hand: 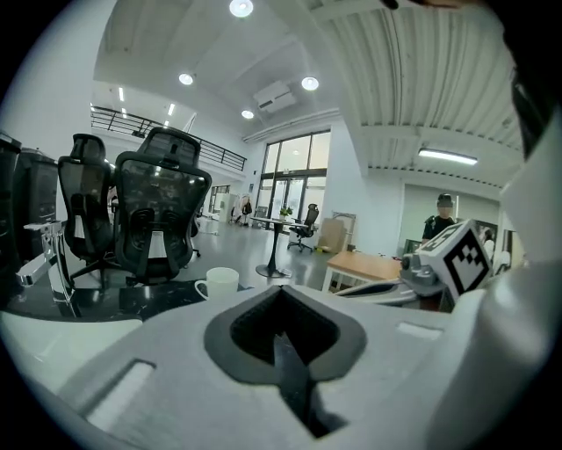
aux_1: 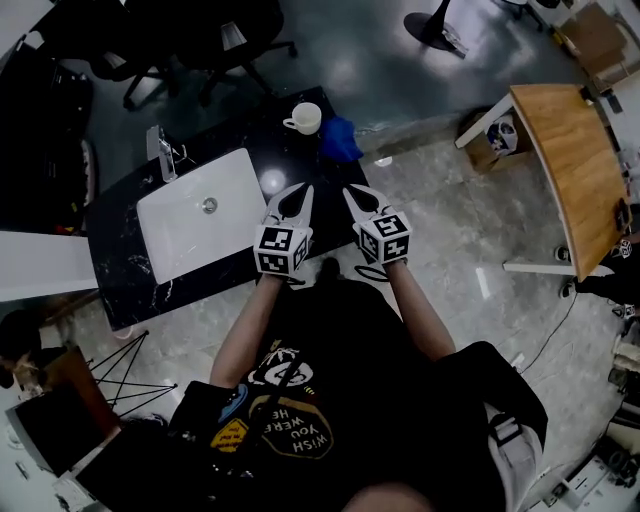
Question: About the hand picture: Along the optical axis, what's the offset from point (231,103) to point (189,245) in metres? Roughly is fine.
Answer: -3.2

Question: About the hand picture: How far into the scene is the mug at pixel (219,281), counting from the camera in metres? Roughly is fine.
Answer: 0.3

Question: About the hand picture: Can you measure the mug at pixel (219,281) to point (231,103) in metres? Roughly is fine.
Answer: 6.3

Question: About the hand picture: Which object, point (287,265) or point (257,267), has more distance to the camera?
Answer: point (287,265)

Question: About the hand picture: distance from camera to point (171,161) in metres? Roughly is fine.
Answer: 0.5

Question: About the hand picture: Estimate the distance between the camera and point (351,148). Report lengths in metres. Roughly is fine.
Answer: 3.5

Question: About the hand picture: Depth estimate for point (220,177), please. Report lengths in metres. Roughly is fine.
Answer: 5.4

